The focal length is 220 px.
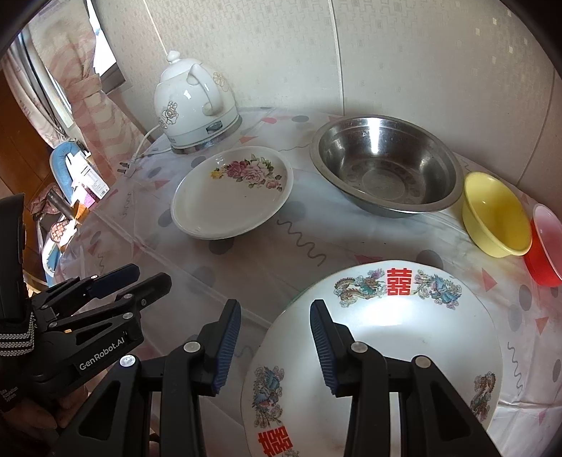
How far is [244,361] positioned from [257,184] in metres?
0.204

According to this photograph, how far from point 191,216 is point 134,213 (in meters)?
0.131

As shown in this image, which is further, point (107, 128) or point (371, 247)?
point (107, 128)

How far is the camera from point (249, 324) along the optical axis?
17.8cm

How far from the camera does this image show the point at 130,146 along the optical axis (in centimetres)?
50.5

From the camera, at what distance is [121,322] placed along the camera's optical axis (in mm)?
90

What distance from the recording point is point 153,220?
0.280 meters

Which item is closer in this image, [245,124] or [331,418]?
[331,418]

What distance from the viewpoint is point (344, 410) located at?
0.113m

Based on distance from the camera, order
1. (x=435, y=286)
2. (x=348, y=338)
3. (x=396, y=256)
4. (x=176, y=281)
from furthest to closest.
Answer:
1. (x=176, y=281)
2. (x=396, y=256)
3. (x=435, y=286)
4. (x=348, y=338)

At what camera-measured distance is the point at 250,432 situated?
9.6cm

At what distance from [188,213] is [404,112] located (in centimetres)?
38.0

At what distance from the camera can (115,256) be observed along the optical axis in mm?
256

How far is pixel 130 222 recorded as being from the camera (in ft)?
0.961

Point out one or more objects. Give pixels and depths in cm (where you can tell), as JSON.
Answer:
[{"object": "red bowl", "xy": [547, 247]}, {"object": "yellow bowl", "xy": [495, 214]}, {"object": "steel bowl", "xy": [385, 167], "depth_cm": 26.4}, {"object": "white electric kettle", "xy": [193, 103], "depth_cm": 30.3}, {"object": "white rose-pattern plate", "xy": [231, 193], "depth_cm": 27.7}]

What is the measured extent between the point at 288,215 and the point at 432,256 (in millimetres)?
159

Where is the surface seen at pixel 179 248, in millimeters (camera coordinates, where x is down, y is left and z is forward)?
(22, 120, 242)

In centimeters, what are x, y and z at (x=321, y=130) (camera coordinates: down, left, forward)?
(-11.8, -4.8, 24.5)
